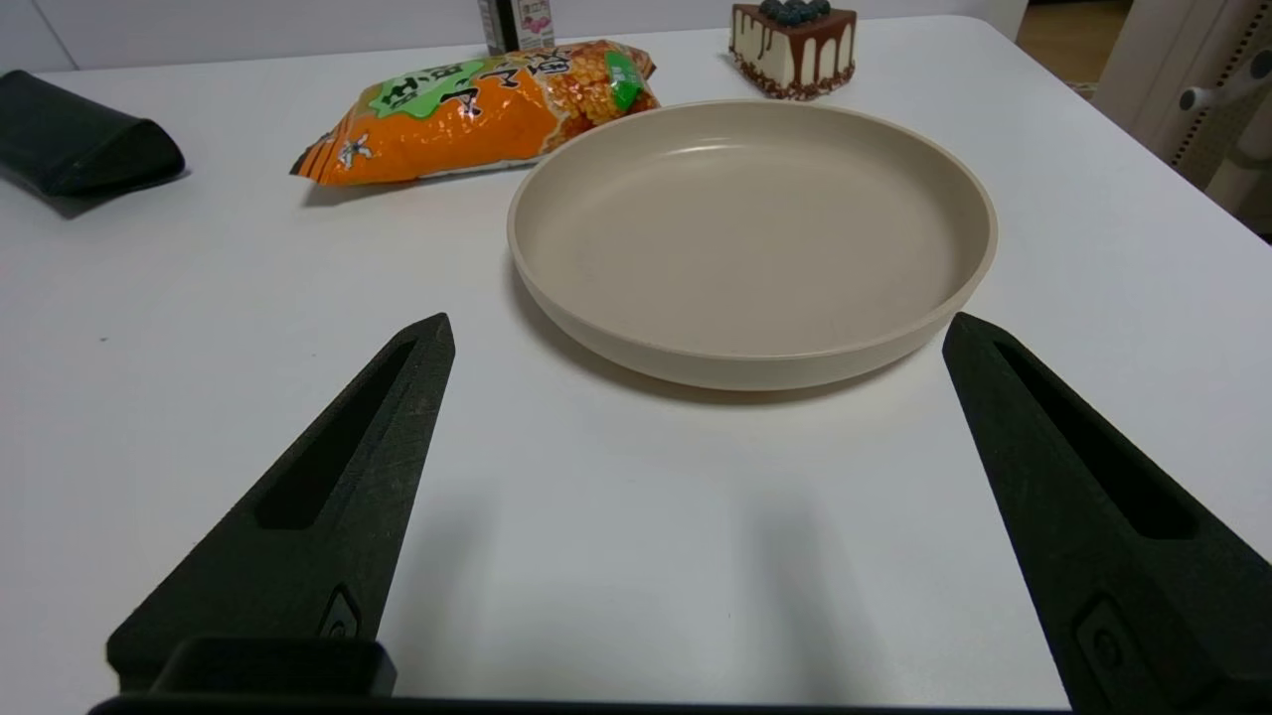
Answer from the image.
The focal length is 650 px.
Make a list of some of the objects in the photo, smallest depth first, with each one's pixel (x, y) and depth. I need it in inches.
- beige round plate: [755, 244]; 12.2 in
- orange snack bag: [516, 107]; 14.2 in
- black pouch: [57, 141]; 15.1 in
- chocolate cake slice: [800, 50]; 16.4 in

